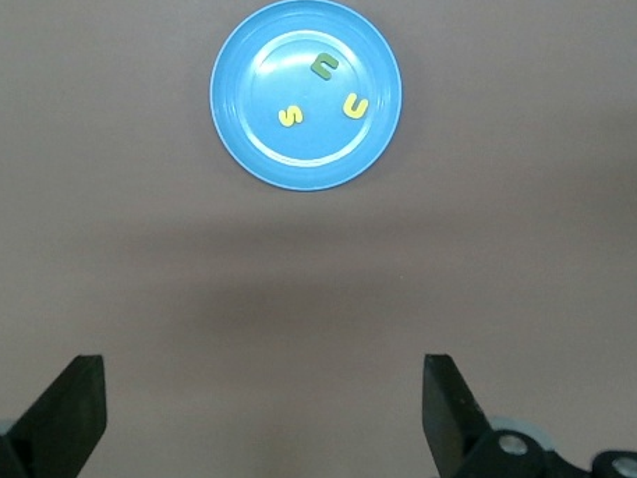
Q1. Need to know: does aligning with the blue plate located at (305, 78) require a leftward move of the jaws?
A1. No.

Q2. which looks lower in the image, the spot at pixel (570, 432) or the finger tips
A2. The spot at pixel (570, 432).

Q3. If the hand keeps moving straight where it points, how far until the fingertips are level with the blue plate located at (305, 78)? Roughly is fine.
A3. 42 centimeters.

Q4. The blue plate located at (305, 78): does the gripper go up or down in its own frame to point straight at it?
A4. Up.

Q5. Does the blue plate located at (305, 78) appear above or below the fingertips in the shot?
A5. Above.

